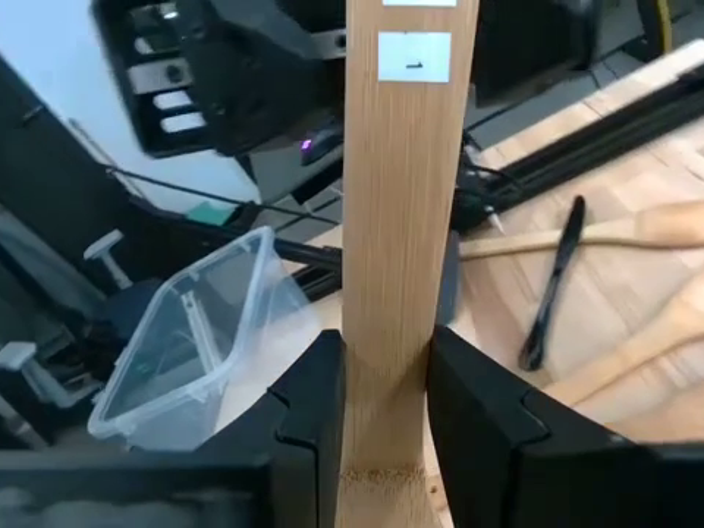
From where the picture was taken, the surface at x=211, y=301 is about 69 cm away.
From the viewpoint of this photo, the surface at x=525, y=326 is 46 cm away.
Given the surface at x=99, y=140 and the surface at x=22, y=189, the farther one from the lens is the surface at x=99, y=140.
Between the surface at x=591, y=389 and the surface at x=690, y=71, the one closer to the camera is the surface at x=591, y=389.
Measured point to point, the surface at x=211, y=301 and the surface at x=525, y=326 are 44 cm apart.
Taking depth into account, the surface at x=22, y=189 and the surface at x=690, y=71 are 295 cm apart.
The surface at x=552, y=319 sits 45 cm from the camera.
The real-world distance between the surface at x=591, y=389 and the surface at x=552, y=319 is approximately 9 cm.
